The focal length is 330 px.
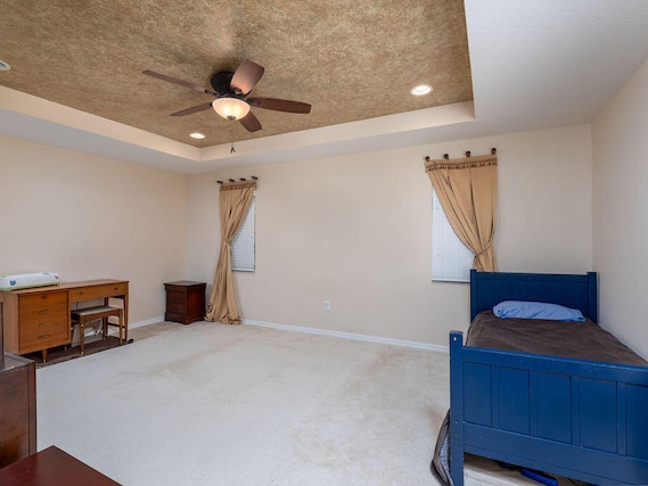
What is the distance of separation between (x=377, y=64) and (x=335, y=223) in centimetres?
228

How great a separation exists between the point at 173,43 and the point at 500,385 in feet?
9.45

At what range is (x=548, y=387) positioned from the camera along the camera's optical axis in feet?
4.96

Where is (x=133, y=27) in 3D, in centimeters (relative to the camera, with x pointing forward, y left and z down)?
(215, 122, -138)

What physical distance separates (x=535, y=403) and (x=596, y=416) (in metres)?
0.22

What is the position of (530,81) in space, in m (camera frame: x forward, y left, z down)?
(2.41, -1.50, -1.18)

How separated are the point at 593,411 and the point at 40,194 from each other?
5.30 m

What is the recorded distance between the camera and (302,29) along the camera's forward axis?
84.9 inches

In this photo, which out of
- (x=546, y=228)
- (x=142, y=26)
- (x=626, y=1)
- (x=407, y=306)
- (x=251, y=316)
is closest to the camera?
(x=626, y=1)

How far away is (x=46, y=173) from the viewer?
13.1 ft

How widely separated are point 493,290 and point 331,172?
246cm

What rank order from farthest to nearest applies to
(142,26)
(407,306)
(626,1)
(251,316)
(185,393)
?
(251,316), (407,306), (185,393), (142,26), (626,1)

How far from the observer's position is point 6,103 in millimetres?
2942

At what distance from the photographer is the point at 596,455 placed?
143 cm

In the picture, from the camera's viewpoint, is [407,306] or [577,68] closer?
[577,68]

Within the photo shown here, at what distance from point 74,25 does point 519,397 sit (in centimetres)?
333

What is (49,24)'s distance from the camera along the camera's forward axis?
213 cm

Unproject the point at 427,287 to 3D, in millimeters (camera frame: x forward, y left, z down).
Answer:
(3956, -1233, 526)

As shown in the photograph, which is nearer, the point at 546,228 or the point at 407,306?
the point at 546,228

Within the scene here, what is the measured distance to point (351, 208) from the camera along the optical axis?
14.5 feet

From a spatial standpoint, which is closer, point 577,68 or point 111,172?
point 577,68

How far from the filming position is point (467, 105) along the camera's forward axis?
3.23 metres

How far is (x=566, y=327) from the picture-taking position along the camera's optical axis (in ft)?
8.52
